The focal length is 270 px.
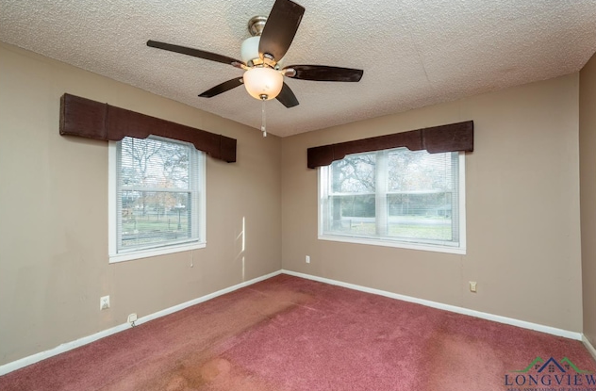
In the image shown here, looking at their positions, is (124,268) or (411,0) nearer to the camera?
(411,0)

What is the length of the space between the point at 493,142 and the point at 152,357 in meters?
3.80

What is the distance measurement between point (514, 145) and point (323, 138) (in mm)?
2311

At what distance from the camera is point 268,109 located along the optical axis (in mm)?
3337

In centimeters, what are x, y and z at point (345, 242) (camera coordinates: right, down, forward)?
(69, 68, 390)

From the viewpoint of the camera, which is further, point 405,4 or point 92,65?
point 92,65

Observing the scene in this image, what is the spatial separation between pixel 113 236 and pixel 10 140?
7.30 ft

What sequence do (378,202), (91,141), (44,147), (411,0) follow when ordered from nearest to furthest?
(411,0)
(44,147)
(91,141)
(378,202)

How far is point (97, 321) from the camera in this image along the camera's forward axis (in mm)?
2449

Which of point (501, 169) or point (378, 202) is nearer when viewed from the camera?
point (501, 169)

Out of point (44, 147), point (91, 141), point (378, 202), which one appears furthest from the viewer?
point (378, 202)

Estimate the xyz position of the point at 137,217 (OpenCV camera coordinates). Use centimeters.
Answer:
(-168, 23, 281)

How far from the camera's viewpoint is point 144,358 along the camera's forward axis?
2166mm

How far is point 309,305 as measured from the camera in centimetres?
320

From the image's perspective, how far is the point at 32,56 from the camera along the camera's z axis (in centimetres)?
199

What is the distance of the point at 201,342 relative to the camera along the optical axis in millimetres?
2400

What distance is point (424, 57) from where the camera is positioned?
2220 millimetres

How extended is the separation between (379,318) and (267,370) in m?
1.38

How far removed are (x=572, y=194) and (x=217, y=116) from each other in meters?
3.87

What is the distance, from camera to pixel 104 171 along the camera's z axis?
2525 millimetres

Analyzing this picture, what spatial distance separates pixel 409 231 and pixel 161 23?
3.28 m

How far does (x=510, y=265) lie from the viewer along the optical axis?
273 centimetres

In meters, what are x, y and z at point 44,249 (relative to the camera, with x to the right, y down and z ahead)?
(-1.98, 0.42, 2.10)
